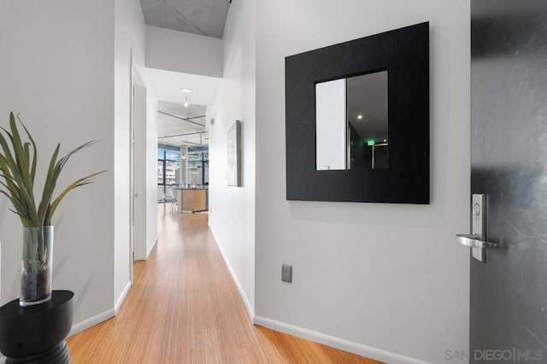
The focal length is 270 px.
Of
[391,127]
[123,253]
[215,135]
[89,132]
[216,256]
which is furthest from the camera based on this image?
[215,135]

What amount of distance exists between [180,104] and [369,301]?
6280mm

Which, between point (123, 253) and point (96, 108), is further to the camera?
point (123, 253)

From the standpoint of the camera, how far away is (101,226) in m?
2.07

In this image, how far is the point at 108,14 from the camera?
6.85 ft

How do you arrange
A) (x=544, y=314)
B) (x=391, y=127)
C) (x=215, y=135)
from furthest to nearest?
(x=215, y=135) > (x=391, y=127) > (x=544, y=314)

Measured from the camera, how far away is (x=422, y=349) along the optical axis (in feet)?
4.86

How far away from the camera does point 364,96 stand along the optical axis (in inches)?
64.2

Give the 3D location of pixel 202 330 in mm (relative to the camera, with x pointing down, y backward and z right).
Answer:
(1082, -1944, -514)

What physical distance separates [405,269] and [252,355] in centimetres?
107

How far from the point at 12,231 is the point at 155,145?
11.3 feet

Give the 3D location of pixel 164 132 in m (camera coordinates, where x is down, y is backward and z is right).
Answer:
(-1.89, -10.27, -4.20)

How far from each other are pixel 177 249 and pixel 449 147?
3.95 m

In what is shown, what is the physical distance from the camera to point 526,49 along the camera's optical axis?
639mm

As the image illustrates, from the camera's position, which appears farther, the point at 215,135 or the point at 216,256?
the point at 215,135

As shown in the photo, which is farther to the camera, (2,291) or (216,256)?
(216,256)

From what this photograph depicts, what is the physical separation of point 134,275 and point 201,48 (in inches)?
120

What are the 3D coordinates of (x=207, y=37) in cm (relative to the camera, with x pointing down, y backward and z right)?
(-200, -367, -91)

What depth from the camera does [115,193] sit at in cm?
221

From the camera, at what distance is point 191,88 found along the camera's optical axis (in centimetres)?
416

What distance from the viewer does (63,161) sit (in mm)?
1461

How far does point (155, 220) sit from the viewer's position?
459 cm

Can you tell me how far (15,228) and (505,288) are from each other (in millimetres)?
2356
